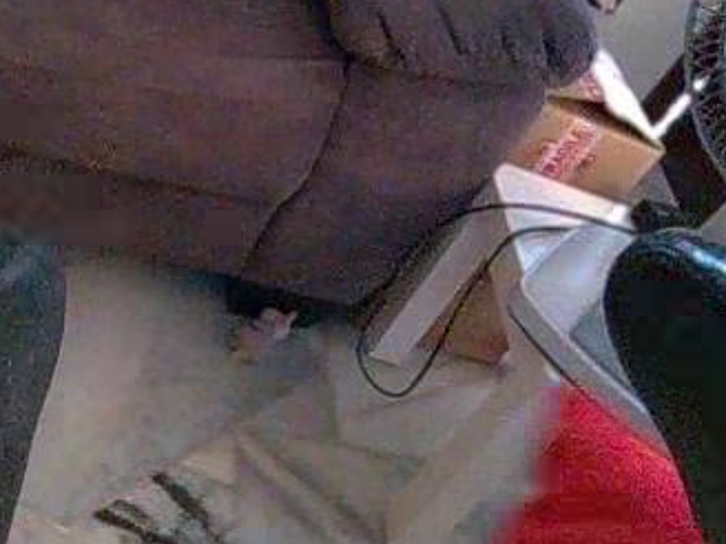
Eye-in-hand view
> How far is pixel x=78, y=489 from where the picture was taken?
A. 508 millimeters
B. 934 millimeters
B. 934 millimeters
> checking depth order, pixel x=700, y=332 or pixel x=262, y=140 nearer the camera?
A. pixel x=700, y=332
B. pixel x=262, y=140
A. pixel x=700, y=332
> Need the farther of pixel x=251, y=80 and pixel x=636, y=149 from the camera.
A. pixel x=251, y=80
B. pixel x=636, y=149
B. pixel x=636, y=149
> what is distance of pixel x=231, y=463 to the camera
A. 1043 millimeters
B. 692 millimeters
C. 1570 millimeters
A. 1043 millimeters
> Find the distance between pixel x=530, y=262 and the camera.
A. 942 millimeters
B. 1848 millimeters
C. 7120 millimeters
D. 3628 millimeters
A. 942 millimeters
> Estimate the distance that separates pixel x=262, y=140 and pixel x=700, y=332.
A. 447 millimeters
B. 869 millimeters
B. 869 millimeters
